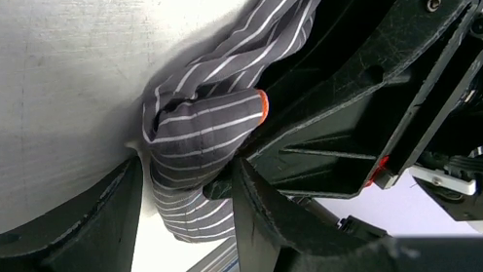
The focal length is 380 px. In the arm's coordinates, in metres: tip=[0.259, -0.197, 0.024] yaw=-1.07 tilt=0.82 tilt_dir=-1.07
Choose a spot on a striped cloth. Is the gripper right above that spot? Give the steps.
Striped cloth: at (204, 110)
Going straight down, the gripper lands at: (186, 164)
Offset right in the picture ~ 0.009 m
Offset up in the picture ~ 0.026 m
Picture right, in the arm's axes = (cos(yaw), sin(yaw)) = (cos(-1.07), sin(-1.07)) = (0.480, -0.877)
Picture up, in the arm's axes = (-sin(yaw), cos(yaw)) = (0.877, 0.480)
Move = offset right * picture right + offset up * picture up = 0.009 * (0.480, -0.877) + 0.026 * (0.877, 0.480) = (0.027, 0.005) m
New position = tip + move = (0.259, -0.197) + (0.027, 0.005) = (0.286, -0.192) m
Length of the move = sqrt(0.027**2 + 0.005**2) = 0.027 m
Lined up (within 0.02 m)? 0.027 >= 0.02, so no
